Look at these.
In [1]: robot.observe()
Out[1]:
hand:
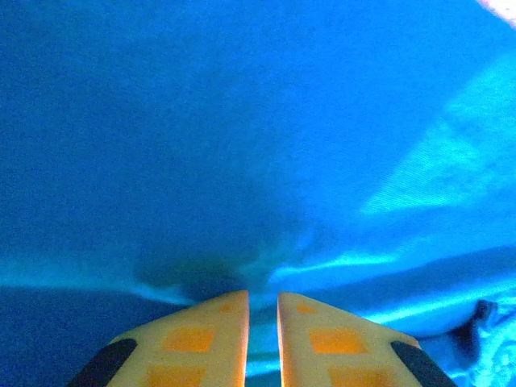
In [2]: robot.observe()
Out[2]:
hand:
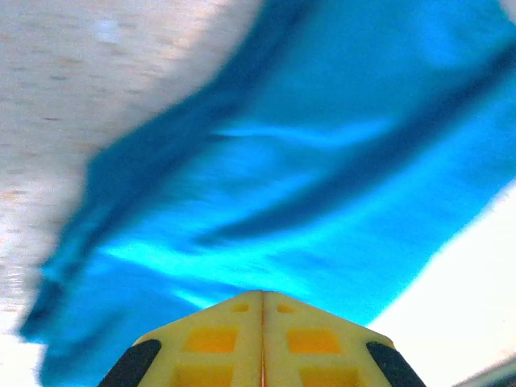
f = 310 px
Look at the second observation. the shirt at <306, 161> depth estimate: 14 cm.
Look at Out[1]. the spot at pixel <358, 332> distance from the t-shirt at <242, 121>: 5 cm.
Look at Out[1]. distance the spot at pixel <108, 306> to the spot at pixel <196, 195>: 4 cm.
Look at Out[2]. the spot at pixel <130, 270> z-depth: 12 cm.
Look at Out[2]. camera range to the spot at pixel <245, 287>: 14 cm.
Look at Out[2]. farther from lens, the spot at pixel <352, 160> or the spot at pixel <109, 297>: The spot at pixel <352, 160>.
